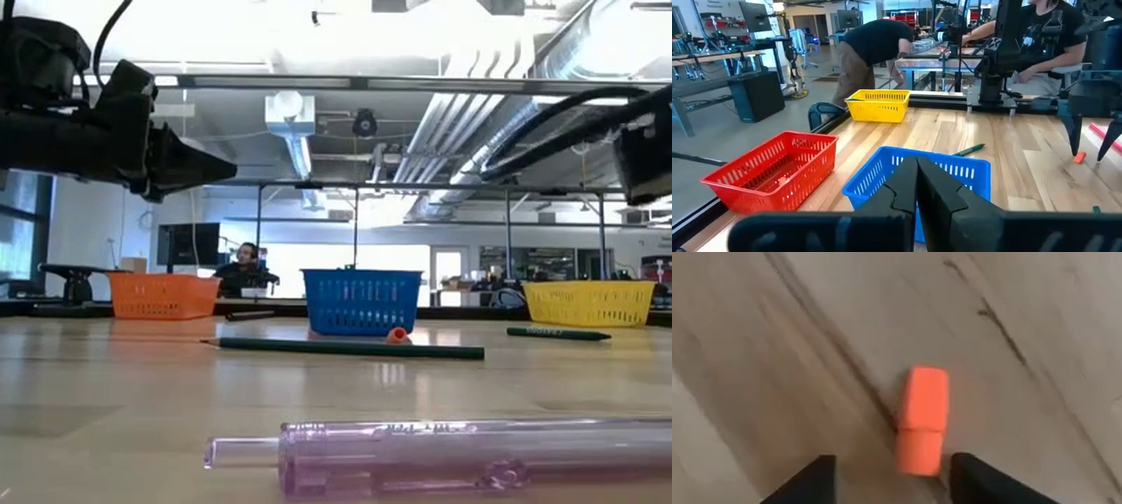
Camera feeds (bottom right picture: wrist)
How do I get my jaws over to the small orange eraser seen at <922, 419>? Need all three directions.

0.2 inches to the right / 0.6 inches up / 0.1 inches back

